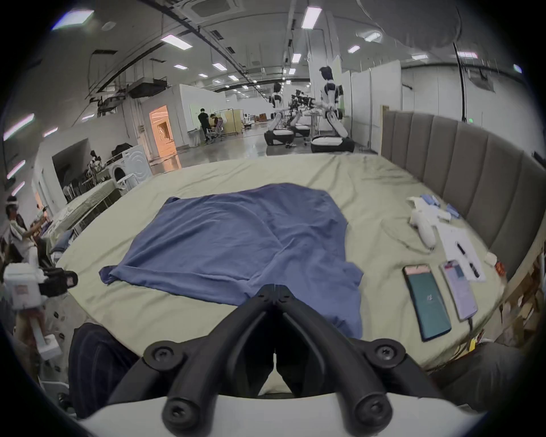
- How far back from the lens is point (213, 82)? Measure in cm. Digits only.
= 584.6
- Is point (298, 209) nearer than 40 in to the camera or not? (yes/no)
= yes
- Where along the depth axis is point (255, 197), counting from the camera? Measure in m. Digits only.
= 0.533
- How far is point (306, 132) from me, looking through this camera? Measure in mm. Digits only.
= 4489
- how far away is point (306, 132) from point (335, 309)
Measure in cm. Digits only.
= 520.5
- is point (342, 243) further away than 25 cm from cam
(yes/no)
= yes
